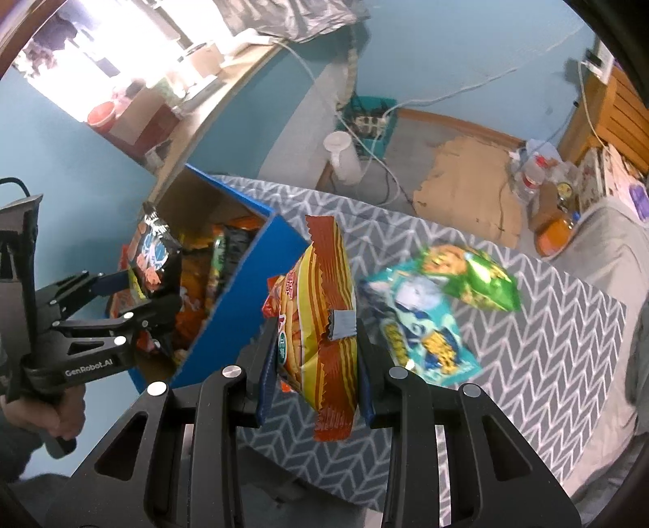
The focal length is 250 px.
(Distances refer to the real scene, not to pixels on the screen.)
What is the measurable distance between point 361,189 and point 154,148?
0.898 meters

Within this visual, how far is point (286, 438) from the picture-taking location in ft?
0.898

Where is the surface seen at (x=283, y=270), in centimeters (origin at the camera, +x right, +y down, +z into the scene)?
(-3.8, 1.0, 31.0)

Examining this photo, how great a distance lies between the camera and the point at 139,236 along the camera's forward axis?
0.166m

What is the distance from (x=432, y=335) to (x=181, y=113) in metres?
0.778

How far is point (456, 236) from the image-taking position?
281 mm

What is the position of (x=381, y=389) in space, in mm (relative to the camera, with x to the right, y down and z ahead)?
(21, 39, 69)

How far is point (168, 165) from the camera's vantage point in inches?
19.47

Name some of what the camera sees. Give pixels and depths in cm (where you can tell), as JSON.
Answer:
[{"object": "power strip", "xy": [369, 121], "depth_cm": 113.1}, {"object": "teal bag", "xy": [422, 325], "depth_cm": 24.8}, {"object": "box", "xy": [252, 293], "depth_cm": 27.7}, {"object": "grey chevron cloth", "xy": [547, 365]}, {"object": "orange-red stick-snack bag", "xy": [320, 320], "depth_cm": 8.4}, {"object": "green bag", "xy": [474, 276], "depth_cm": 21.7}]

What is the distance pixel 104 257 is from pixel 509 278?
71.9 centimetres

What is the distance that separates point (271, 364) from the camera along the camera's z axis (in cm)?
8.5

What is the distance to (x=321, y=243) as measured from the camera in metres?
0.095

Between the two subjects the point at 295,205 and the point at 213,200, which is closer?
the point at 295,205

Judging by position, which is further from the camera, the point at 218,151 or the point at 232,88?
the point at 218,151

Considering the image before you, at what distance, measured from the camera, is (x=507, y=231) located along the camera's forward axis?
0.845 meters

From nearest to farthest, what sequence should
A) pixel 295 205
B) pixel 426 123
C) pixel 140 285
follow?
1. pixel 140 285
2. pixel 295 205
3. pixel 426 123

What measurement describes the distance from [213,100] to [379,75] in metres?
0.888

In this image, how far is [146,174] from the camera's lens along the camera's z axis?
0.457 m
